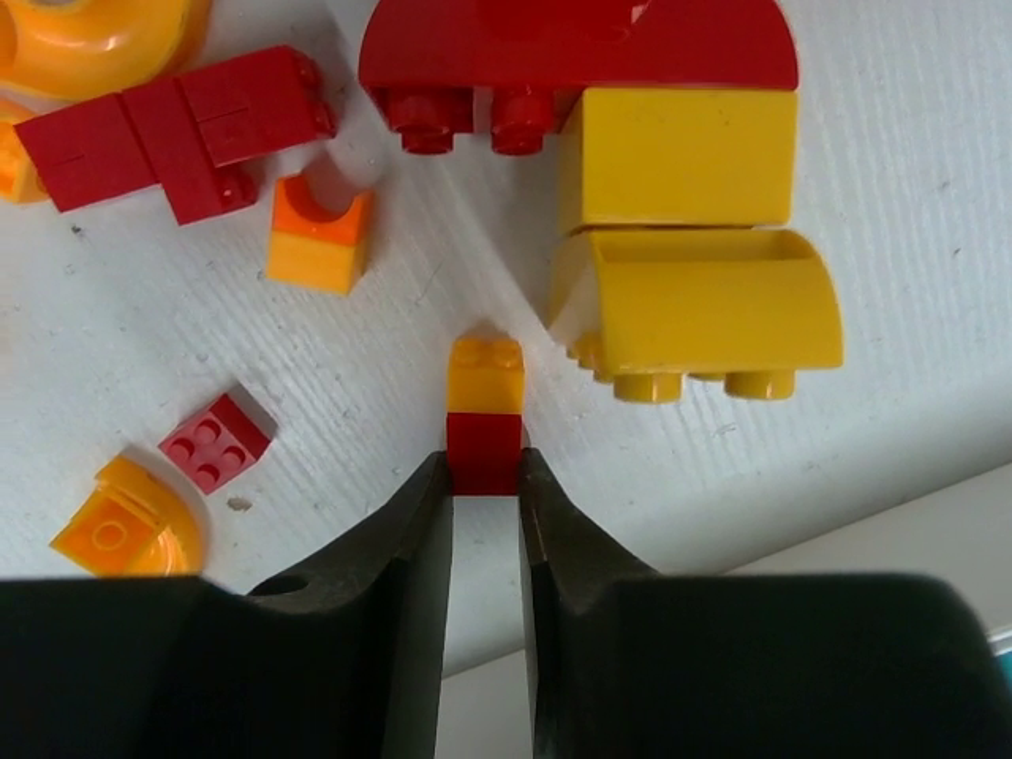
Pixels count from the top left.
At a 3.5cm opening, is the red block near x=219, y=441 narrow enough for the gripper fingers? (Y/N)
Y
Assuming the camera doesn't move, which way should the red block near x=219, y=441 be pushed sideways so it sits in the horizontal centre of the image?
Right
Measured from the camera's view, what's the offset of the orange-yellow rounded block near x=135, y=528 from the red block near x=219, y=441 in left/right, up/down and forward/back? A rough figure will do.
Left 2cm, then down 2cm, then forward 0cm
